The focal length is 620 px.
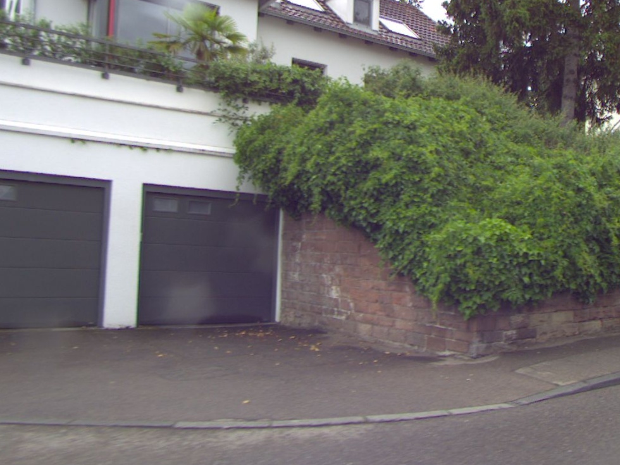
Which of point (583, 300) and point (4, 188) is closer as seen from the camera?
point (583, 300)

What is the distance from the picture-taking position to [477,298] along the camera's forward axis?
7276mm

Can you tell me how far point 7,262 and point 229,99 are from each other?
4659 mm

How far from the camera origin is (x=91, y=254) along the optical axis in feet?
34.9

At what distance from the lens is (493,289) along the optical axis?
7.29 m

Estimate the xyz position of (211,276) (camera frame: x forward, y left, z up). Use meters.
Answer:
(11.68, 1.78, -0.77)

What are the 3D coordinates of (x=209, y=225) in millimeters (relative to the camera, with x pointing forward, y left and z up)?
(11677, 1821, 132)

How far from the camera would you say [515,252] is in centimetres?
726

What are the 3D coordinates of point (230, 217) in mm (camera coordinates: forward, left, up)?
(11861, 1467, 269)

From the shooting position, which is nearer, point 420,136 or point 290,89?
point 420,136

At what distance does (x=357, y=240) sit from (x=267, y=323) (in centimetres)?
291

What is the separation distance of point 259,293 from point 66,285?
11.2 ft

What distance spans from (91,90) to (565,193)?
7.79m

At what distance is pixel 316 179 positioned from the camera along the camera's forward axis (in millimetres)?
8932

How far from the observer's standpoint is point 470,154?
29.4 feet

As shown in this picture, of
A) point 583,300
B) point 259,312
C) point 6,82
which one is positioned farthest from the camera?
point 259,312

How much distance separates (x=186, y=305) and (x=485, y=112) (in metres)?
6.19

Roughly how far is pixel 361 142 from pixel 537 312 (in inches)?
128

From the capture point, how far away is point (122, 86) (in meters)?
11.0

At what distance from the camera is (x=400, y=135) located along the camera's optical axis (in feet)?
28.2

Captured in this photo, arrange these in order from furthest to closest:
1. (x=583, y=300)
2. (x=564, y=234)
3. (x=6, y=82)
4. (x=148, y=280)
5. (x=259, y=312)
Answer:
(x=259, y=312) > (x=148, y=280) > (x=6, y=82) > (x=583, y=300) > (x=564, y=234)

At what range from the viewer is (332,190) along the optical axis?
8930 mm
